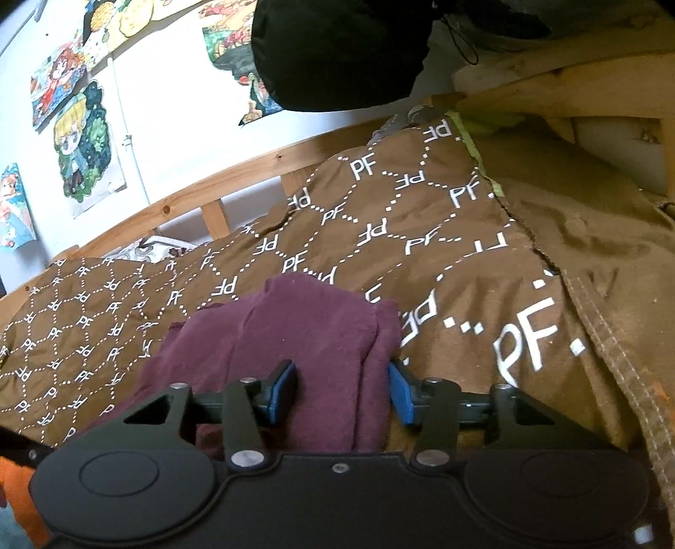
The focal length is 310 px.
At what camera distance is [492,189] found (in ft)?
0.80

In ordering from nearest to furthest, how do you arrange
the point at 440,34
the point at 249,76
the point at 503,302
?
the point at 503,302 → the point at 440,34 → the point at 249,76

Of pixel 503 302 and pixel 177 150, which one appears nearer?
pixel 503 302

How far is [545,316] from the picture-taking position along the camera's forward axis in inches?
3.53

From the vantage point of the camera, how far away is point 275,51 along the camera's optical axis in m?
0.30

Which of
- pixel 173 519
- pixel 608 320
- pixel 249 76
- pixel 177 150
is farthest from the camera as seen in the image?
pixel 177 150

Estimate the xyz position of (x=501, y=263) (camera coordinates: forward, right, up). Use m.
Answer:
(0.138, 0.077, 0.014)

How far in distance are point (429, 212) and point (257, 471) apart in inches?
10.63

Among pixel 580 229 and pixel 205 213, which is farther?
pixel 205 213

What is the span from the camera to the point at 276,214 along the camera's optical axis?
0.42 metres

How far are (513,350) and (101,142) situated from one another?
95.6cm

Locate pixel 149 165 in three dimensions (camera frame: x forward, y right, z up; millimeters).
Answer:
(626, -473, 312)

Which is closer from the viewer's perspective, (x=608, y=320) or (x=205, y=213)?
(x=608, y=320)

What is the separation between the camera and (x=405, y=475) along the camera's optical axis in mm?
52

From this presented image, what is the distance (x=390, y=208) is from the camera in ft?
1.03

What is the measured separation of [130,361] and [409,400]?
1.300 feet

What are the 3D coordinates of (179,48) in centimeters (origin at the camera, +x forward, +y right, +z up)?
(50.6, -38.7, 57.9)

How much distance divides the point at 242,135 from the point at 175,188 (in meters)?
0.21

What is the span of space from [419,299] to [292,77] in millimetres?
321

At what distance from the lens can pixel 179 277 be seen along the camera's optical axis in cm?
44.8

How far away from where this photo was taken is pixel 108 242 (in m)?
0.63

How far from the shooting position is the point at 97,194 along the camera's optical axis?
64.3cm

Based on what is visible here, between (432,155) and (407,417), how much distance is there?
298 mm
